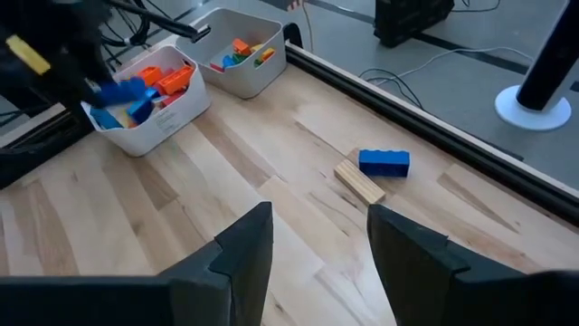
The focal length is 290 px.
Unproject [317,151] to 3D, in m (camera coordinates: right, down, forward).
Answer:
(0.037, -0.021, 0.452)

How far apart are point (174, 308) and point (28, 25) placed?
424 millimetres

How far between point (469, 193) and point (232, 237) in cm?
37.5

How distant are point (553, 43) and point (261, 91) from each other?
48.61 inches

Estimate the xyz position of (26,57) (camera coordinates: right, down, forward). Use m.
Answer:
(-0.273, -0.110, 0.296)

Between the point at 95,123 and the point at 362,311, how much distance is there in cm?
48.3

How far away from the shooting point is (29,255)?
0.45 meters

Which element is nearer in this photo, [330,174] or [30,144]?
[330,174]

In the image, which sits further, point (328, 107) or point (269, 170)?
point (328, 107)

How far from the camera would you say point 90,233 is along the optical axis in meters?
0.45

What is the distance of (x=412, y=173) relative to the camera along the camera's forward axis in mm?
398

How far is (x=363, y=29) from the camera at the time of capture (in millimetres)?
2064

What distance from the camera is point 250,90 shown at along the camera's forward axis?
1.771 feet

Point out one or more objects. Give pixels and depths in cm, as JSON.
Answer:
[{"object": "black rail", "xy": [425, 130], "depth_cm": 41.3}]

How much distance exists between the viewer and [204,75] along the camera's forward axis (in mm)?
587

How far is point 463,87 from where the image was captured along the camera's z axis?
5.139 feet

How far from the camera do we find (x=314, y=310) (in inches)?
12.84

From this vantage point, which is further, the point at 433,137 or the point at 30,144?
the point at 30,144
